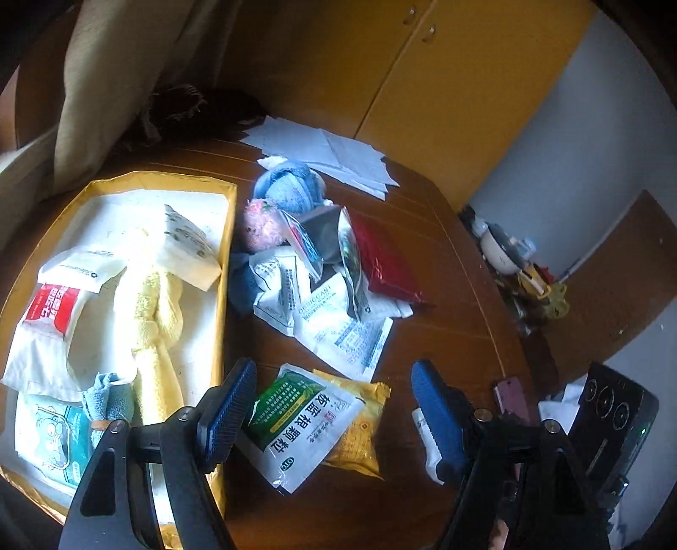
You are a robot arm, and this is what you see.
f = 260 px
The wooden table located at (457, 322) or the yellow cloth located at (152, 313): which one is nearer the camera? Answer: The yellow cloth.
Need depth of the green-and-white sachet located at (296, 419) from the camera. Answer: Approx. 14.4 centimetres.
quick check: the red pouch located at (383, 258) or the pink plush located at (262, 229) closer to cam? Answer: The pink plush.
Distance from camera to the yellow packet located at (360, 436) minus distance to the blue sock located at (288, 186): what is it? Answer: Approx. -9.9 centimetres.
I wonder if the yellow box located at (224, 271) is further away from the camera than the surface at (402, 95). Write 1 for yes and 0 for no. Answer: 0
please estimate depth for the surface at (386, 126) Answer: Approx. 56.8 centimetres.
